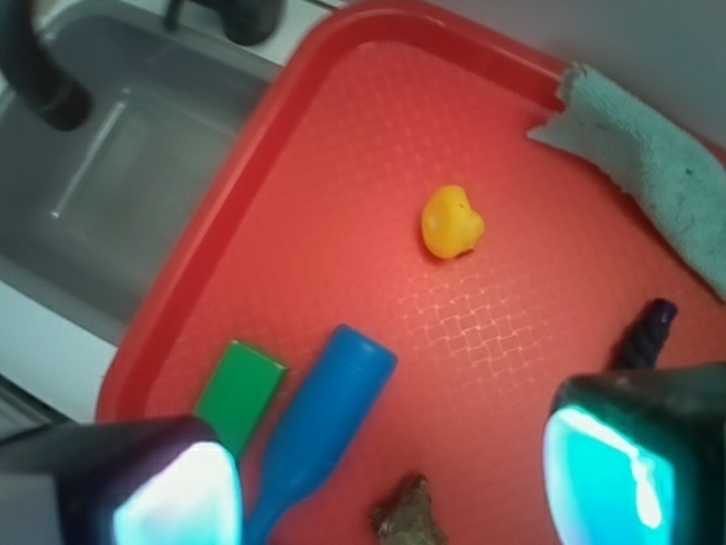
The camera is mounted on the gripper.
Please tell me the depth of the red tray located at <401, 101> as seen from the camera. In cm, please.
about 23.0 cm
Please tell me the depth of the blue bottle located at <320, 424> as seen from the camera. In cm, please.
about 17.9 cm
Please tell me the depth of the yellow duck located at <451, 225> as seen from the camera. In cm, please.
about 19.7 cm
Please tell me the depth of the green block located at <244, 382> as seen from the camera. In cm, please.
about 19.6 cm
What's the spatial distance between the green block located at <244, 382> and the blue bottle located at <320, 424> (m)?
about 0.044 m
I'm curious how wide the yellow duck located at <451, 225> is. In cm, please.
about 2.7 cm
